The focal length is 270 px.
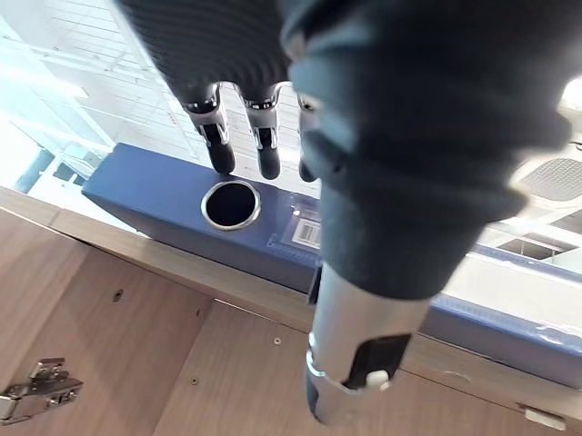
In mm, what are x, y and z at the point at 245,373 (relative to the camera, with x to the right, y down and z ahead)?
(-78, 217, 404)

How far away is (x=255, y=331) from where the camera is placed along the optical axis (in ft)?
1.381

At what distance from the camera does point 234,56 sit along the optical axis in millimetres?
61

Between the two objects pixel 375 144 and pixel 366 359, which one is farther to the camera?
pixel 366 359

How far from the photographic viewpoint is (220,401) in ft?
1.289

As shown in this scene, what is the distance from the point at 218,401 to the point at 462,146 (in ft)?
1.511

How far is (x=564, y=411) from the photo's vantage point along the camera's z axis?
0.166 m

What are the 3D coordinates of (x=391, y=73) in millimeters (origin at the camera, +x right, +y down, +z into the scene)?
(13, -21, 38)

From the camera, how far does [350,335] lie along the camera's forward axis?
0.063m

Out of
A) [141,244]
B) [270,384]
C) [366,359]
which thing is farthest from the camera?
[270,384]

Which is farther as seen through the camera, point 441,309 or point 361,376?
point 441,309

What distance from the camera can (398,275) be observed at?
0.052 meters

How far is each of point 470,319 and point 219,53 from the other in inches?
5.65

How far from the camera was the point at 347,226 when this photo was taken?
0.051 m

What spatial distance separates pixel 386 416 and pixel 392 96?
1.460 feet

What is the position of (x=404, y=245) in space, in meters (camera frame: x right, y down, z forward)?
(0.019, 0.003, 0.049)

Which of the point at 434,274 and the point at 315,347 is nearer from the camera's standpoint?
the point at 434,274

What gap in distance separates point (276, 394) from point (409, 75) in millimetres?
443

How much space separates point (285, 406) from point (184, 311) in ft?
0.649

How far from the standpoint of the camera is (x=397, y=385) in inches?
15.05

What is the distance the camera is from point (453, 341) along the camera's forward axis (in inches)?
6.41

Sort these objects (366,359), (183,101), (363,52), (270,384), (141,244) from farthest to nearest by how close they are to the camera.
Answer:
(270,384) > (141,244) > (183,101) > (366,359) > (363,52)

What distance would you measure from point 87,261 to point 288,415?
0.334 m
